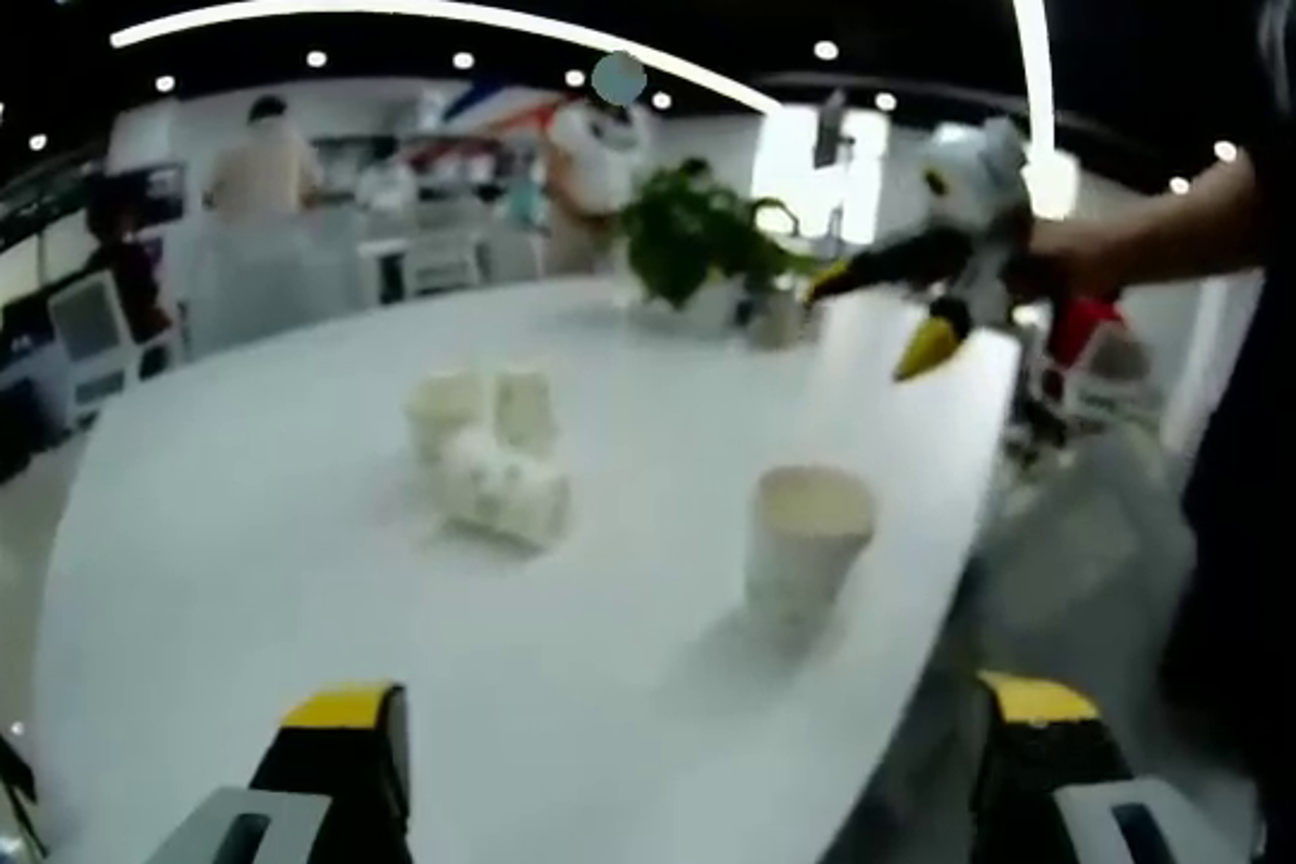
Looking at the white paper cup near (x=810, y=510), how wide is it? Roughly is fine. 0.06 m
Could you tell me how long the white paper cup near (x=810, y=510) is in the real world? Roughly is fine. 0.09 m
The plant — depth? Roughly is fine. 0.75 m
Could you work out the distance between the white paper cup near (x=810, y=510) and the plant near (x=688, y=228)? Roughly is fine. 0.63 m
